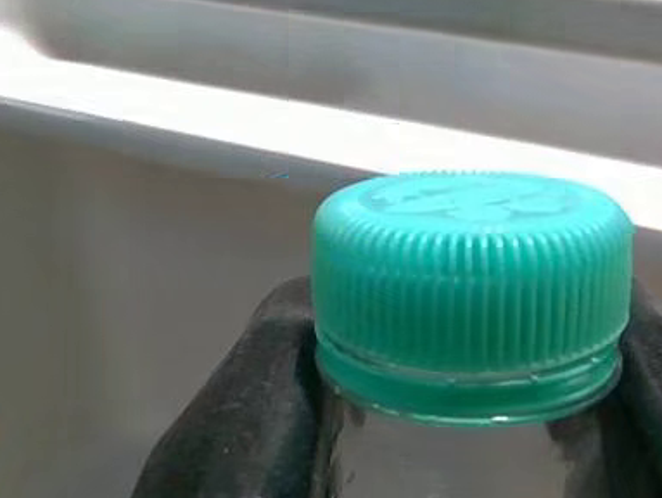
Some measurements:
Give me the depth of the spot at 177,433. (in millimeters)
67 mm.
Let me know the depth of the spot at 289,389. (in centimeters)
6.8 cm.
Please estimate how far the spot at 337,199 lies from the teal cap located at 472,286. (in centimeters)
2.1 cm.
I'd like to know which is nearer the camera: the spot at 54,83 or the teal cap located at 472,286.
The teal cap located at 472,286.
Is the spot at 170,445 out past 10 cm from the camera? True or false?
False.
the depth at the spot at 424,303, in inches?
2.4 in.
